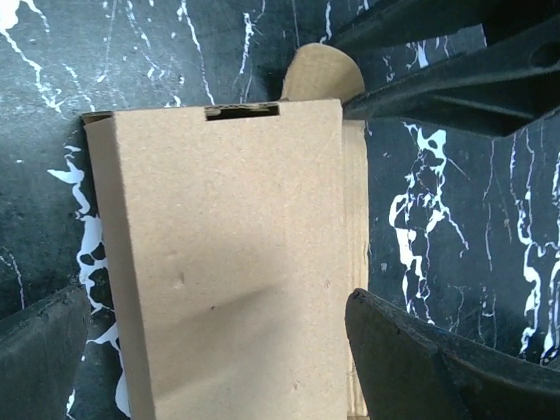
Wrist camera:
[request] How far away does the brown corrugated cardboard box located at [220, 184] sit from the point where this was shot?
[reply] 150 millimetres
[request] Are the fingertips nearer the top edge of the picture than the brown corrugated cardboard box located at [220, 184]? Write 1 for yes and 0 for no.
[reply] 0
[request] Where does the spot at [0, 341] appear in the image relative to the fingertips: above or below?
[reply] below
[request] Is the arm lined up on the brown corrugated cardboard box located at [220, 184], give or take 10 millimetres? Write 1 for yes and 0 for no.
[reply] 0
